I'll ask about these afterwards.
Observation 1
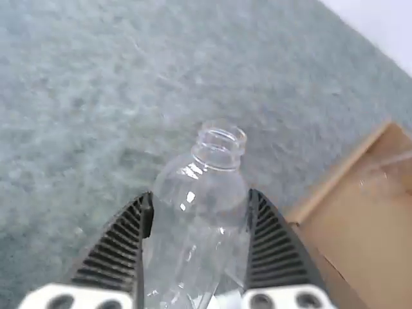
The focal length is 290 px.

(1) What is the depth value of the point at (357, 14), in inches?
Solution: 19.0 inches.
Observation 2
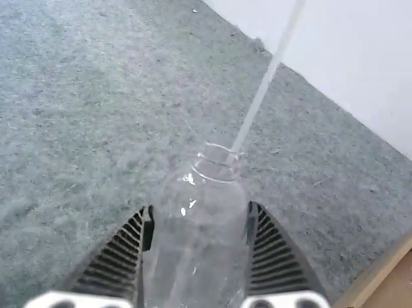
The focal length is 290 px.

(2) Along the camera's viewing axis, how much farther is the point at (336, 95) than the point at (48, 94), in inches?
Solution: 4.5 inches.
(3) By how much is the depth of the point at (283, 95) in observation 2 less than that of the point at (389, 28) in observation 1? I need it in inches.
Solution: 2.9 inches.
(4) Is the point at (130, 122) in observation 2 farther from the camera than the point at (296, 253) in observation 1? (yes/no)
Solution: Yes.
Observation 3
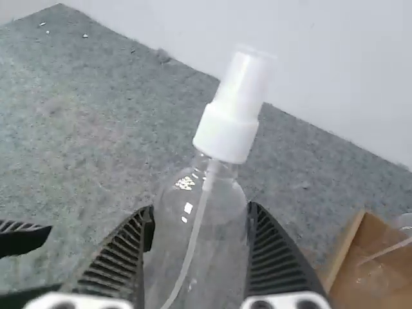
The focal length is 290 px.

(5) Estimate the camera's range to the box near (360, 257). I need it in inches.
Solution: 14.4 inches.
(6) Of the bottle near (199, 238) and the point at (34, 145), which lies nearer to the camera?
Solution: The bottle near (199, 238).
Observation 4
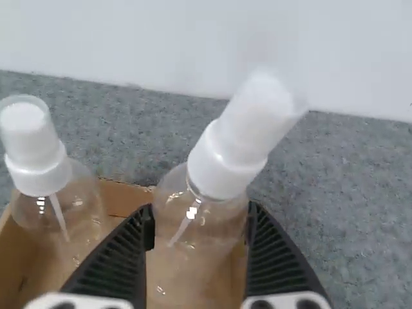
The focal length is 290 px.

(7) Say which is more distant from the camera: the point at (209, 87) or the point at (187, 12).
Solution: The point at (209, 87).
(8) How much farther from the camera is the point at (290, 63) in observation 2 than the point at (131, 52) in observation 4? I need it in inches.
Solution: 5.5 inches.
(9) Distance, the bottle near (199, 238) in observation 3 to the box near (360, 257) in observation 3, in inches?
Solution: 12.7 inches.
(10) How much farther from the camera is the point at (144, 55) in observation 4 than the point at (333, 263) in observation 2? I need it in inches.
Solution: 2.4 inches.
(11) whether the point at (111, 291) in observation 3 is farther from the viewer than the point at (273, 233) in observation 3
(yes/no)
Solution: No.
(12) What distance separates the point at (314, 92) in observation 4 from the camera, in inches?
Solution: 14.2 inches.
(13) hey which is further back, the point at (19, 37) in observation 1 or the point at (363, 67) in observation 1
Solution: The point at (363, 67) in observation 1.
